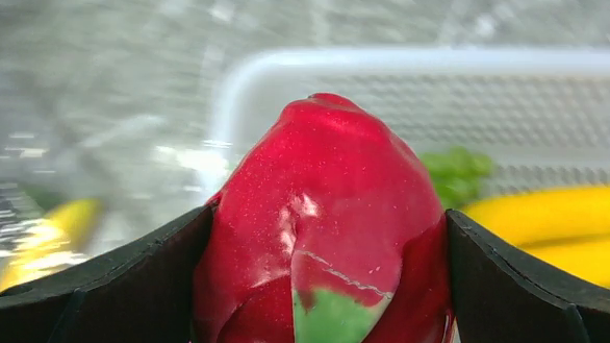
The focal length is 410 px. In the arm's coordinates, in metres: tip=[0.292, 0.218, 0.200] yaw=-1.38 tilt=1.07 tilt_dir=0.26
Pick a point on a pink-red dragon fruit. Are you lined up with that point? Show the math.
Pink-red dragon fruit: pixel (329, 254)
Where the gripper would land if it went straight down: (326, 219)
Offset right in the picture ~ 0.009 m
Offset up in the picture ~ -0.012 m
Picture right, in the arm's axes = (cos(yaw), sin(yaw)) = (cos(-1.38), sin(-1.38)) = (0.190, -0.982)
Picture up, in the arm's axes = (-sin(yaw), cos(yaw)) = (0.982, 0.190)
Move = offset right * picture right + offset up * picture up = 0.009 * (0.190, -0.982) + (-0.012) * (0.982, 0.190) = (-0.010, -0.011) m
Goal = tip + move = (0.292, 0.218) + (-0.010, -0.011) = (0.282, 0.207) m
Distance to move = sqrt((-0.010)**2 + (-0.011)**2) = 0.015 m
Lined up (within 0.02 m)? 0.015 < 0.02, so yes
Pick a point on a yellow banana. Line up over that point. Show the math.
Yellow banana: pixel (567, 229)
Where the gripper would land if it went straight down: (326, 219)
Offset right in the picture ~ 0.139 m
Offset up in the picture ~ 0.003 m
Picture right, in the arm's axes = (cos(yaw), sin(yaw)) = (cos(-1.38), sin(-1.38)) = (0.190, -0.982)
Picture up, in the arm's axes = (-sin(yaw), cos(yaw)) = (0.982, 0.190)
Move = offset right * picture right + offset up * picture up = 0.139 * (0.190, -0.982) + 0.003 * (0.982, 0.190) = (0.029, -0.136) m
Goal = tip + move = (0.292, 0.218) + (0.029, -0.136) = (0.321, 0.082) m
Distance to move = sqrt(0.029**2 + (-0.136)**2) = 0.139 m
Lined up already (within 0.02 m)? 0.139 >= 0.02, so no
